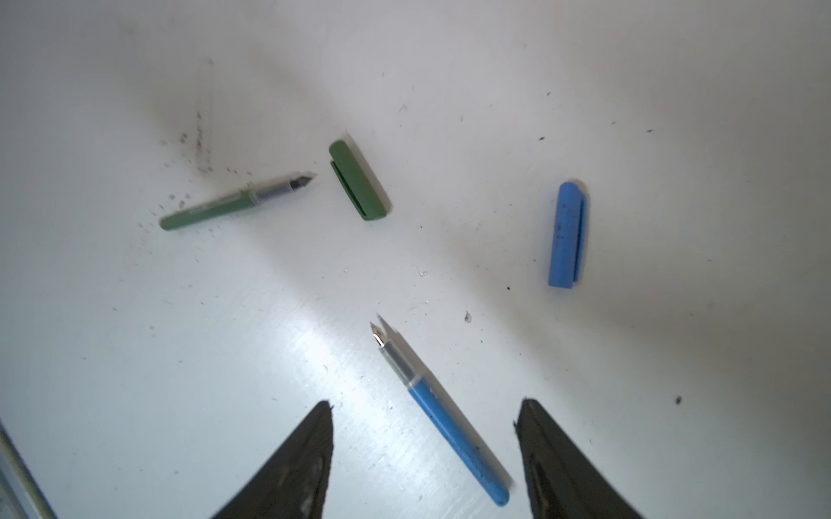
How far is the blue pen cap from where the fingertips are? Measure in inches. A rough figure will do. Don't use digits.
Five inches.
How much should the claw move across and up or down to aim at the green pen? Measure in inches. A rough figure will do. Don't use digits.
Left five inches, up one inch.
How far forward must the end effector still travel before its fingertips draw level with the green pen? Measure in inches. A rough figure will do. Don't use digits.
Five inches.
